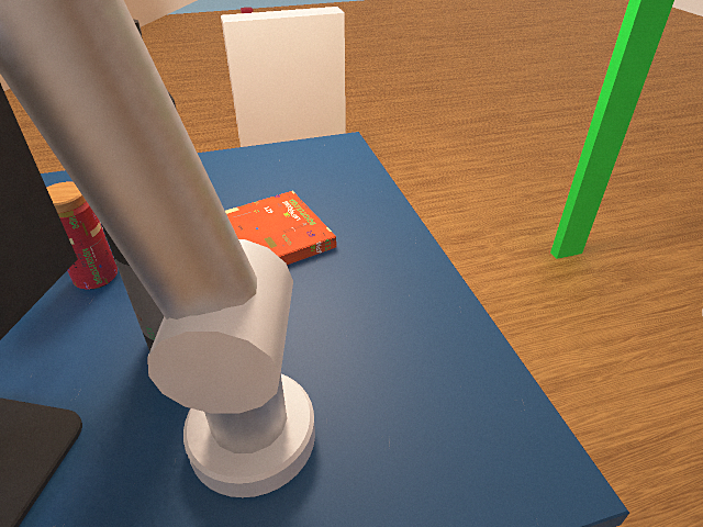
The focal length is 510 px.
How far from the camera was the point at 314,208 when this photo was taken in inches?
34.97

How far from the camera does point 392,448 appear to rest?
53.5 centimetres

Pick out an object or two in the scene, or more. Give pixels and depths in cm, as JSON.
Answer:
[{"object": "jar", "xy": [84, 237], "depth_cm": 67.1}]

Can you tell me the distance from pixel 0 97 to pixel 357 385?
1.549 feet

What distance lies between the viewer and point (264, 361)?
1.251 ft

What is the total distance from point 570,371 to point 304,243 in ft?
3.33

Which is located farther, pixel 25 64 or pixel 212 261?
pixel 212 261

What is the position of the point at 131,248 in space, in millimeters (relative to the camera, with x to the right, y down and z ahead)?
(-145, -10, 337)

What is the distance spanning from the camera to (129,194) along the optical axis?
1.014 ft

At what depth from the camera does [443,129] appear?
8.738 feet

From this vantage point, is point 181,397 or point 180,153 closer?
point 180,153

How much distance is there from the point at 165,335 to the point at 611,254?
1833mm

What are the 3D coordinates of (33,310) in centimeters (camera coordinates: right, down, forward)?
(-43.2, 6.3, 69.5)

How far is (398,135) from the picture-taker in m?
2.60

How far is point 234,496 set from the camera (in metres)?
0.49

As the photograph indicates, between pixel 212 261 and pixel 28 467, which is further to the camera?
pixel 28 467

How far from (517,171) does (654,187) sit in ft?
1.87

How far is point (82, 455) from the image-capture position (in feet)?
1.74
